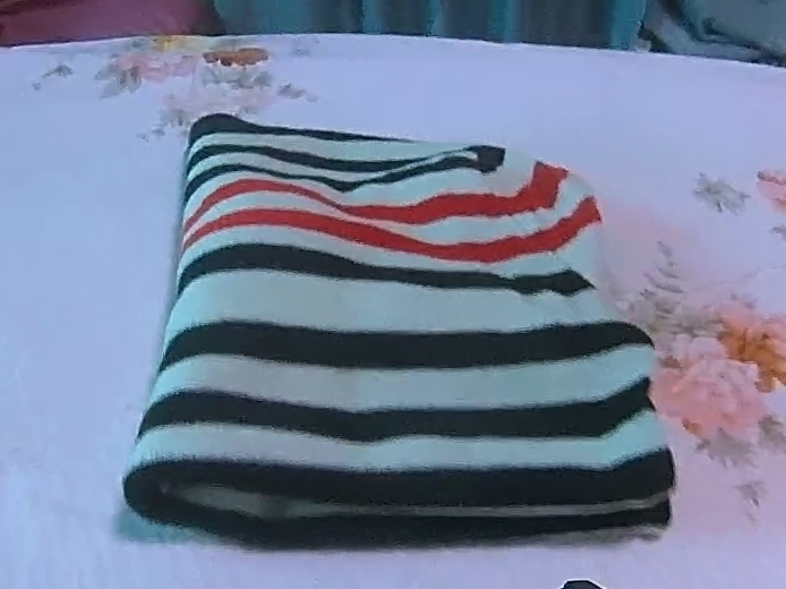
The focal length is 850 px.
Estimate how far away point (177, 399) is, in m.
0.327
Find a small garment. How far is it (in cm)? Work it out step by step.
Location: (396, 353)
Edge pixels: (168, 320), (649, 377)
Span in the image = √((649 − 168)² + (377 − 320)²) = 484 px
Real span ≈ 20.3 cm
Depth = focal length × real span / span in the image = 850 × 20.3 / 484 = 35.7 cm
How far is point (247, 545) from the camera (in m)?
0.347
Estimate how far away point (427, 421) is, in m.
0.325
